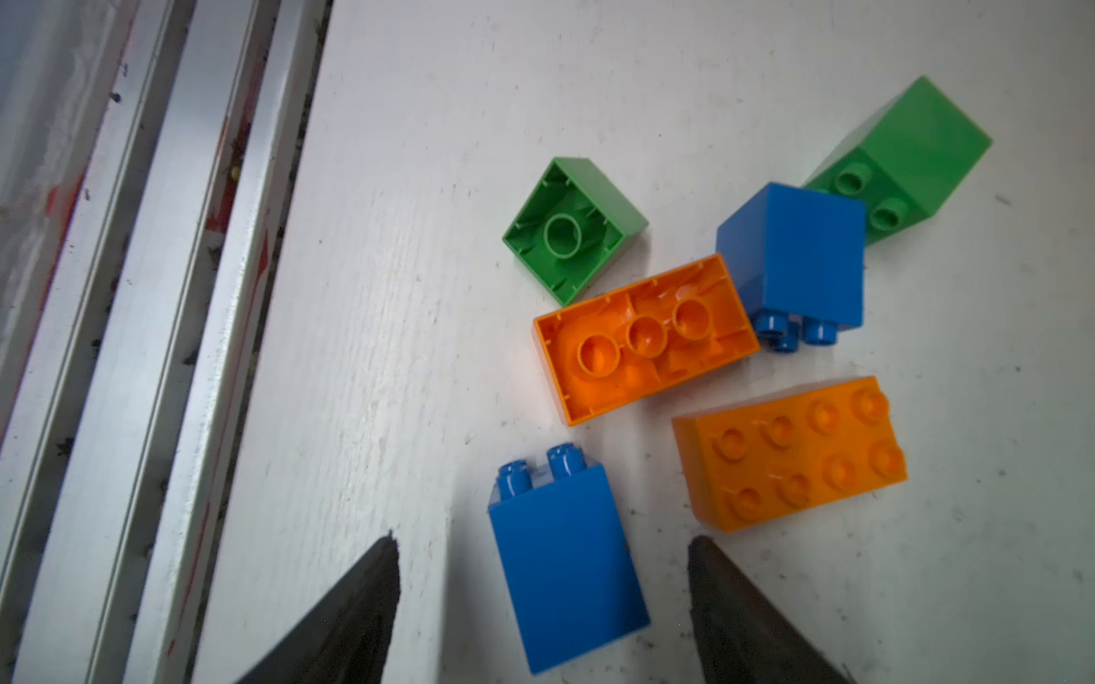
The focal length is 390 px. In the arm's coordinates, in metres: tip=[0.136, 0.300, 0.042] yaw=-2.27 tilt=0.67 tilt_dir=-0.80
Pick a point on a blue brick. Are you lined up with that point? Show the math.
Blue brick: at (564, 563)
Where the gripper would land if lowered straight down: (540, 551)
Gap right in the picture ~ 0.005 m
Gap up in the picture ~ -0.003 m
Picture right, in the arm's axes = (cos(yaw), sin(yaw)) = (cos(-2.27), sin(-2.27)) = (-0.644, -0.765)
Picture up, in the arm's axes = (-sin(yaw), cos(yaw)) = (0.765, -0.644)
Move = gap right * picture right + gap up * picture up = 0.005 * (-0.644, -0.765) + (-0.003) * (0.765, -0.644) = (-0.006, -0.002) m
New position = tip + move = (0.136, 0.300) + (-0.006, -0.002) = (0.130, 0.298) m
Distance to move = sqrt((-0.006)**2 + (-0.002)**2) = 0.006 m
Lined up (within 0.02 m)? 0.006 < 0.02, so yes
